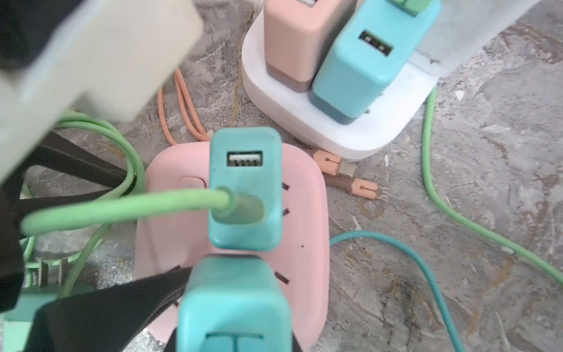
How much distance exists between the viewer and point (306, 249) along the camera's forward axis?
0.463 ft

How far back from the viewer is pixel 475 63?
0.204m

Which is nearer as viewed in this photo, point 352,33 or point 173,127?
point 352,33

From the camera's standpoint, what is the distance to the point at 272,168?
98mm

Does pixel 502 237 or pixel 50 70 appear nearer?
pixel 50 70

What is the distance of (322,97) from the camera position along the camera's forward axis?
138 millimetres

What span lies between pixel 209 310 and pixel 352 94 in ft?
0.321

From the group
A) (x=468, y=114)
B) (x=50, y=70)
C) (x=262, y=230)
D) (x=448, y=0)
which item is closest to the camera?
(x=50, y=70)

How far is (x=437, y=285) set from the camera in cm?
18.0

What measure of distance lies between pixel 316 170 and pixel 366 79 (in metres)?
0.049

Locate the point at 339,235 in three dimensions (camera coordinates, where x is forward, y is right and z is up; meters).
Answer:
(0.175, 0.031, -0.033)

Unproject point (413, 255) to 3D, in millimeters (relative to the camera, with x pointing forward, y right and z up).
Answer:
(168, 67, -39)

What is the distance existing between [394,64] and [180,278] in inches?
4.37

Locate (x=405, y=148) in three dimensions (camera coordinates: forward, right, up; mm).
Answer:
(191, 71, 16)

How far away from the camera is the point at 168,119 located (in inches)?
7.01

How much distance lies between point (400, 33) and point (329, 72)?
0.026 meters

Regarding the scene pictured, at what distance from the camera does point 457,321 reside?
178 millimetres

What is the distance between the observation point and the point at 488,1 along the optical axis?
0.401ft

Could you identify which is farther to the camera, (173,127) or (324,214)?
(173,127)

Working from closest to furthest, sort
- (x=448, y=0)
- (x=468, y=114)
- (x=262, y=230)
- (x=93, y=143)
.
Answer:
(x=262, y=230)
(x=448, y=0)
(x=93, y=143)
(x=468, y=114)

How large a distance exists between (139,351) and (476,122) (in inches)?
9.36

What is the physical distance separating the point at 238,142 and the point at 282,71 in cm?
5.6

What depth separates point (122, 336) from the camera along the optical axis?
0.226 feet
